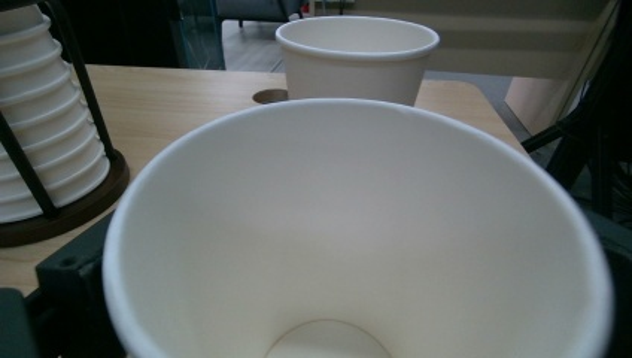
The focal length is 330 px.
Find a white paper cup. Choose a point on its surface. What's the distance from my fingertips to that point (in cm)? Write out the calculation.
Where the fingertips would meet: pixel (340, 197), depth: about 11.2 cm
White paper cup: pixel (354, 55), depth: about 14.7 cm
Ahead = object depth - fingertip depth = 14.7 - 11.2 = 3.5 cm
Right of the fingertips: about 0.9 cm
Down from the fingertips: about -6.2 cm
Total distance = sqrt(ahead^2 + right^2 + down^2) = sqrt(3.5^2 + 0.9^2 + (-6.2)^2) = 7.2 cm
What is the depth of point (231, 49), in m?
2.938
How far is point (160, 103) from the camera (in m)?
0.369
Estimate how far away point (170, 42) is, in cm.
142.0
